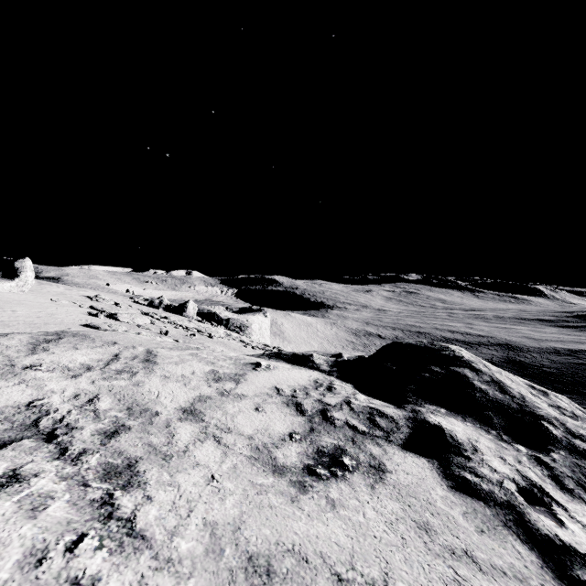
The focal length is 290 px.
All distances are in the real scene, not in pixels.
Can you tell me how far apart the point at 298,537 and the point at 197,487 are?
1.49 metres

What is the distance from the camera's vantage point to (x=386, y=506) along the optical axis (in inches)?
176

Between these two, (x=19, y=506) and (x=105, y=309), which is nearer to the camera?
(x=19, y=506)

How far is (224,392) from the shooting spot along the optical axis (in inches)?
278

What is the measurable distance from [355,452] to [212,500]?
2.94 metres

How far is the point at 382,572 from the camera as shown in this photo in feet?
11.1

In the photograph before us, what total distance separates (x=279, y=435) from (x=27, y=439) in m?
3.95

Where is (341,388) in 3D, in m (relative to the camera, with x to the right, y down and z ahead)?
(1.39, 2.71, 8.31)

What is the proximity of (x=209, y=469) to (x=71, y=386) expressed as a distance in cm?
366

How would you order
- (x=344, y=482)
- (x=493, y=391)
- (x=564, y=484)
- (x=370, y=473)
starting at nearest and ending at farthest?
(x=344, y=482) < (x=370, y=473) < (x=564, y=484) < (x=493, y=391)

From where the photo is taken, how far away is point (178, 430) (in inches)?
206

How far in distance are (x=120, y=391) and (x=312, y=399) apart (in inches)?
170

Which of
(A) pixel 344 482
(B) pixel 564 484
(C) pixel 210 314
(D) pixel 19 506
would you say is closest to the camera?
(D) pixel 19 506

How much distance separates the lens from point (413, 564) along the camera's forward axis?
142 inches

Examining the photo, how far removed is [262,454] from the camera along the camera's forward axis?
16.8 ft

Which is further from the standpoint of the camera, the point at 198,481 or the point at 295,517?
the point at 198,481

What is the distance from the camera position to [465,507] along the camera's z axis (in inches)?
188

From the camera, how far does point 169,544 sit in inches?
124

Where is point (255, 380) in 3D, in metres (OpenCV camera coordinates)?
(-1.02, 2.41, 8.09)

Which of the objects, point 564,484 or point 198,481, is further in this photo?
point 564,484

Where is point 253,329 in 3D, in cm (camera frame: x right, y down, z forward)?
(-678, 616, 4991)

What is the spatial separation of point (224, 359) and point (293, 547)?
6638mm

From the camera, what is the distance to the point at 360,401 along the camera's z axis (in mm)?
7617
